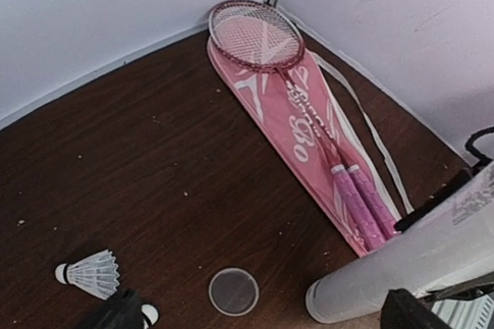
Operator: Which edge of the image, right or left, is the white shuttlecock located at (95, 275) closer to than the gripper is?
(a) right
(b) left
Robot: b
Operator: If the photo were rotated 180 degrees, which side would the white shuttlecock end up on, left or right?
(a) right
(b) left
Robot: a
